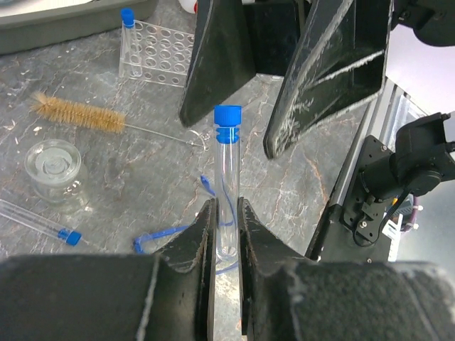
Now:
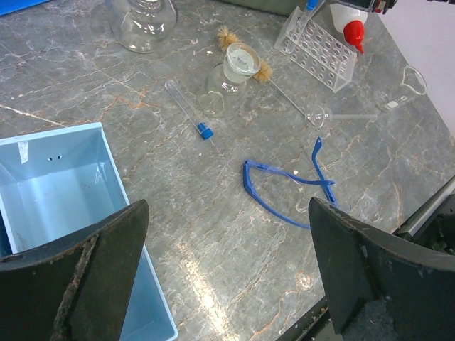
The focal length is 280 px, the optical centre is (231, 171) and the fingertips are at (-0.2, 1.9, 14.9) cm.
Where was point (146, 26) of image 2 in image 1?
out of view
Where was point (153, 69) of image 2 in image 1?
out of view
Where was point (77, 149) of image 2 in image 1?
out of view
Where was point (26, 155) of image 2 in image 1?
out of view
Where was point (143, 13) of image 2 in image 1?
out of view
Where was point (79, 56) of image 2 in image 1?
out of view
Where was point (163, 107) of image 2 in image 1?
[4, 237]
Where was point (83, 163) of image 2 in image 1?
out of view
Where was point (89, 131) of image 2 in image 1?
out of view
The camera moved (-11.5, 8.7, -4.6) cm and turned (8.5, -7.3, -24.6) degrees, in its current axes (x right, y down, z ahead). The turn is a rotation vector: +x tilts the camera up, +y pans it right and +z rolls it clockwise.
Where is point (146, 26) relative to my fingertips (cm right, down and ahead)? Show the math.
Match in image 1: out of view, so can't triangulate
Depth ≈ 29.8 cm
Right of the camera ≈ -9.1 cm
Down from the camera ≈ -15.6 cm
From the fingertips = (right, down, depth) − fingertips = (-9.1, -15.6, 29.8) − (-0.2, 1.9, 14.9) = (-8.9, -17.5, 14.9) cm
Between the fingers? no
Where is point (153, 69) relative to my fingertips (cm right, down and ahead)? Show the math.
Match in image 1: out of view, so can't triangulate
Depth ≈ 33.6 cm
Right of the camera ≈ -9.5 cm
Down from the camera ≈ -12.4 cm
From the fingertips = (right, down, depth) − fingertips = (-9.5, -12.4, 33.6) − (-0.2, 1.9, 14.9) = (-9.3, -14.3, 18.7) cm
Between the fingers? no
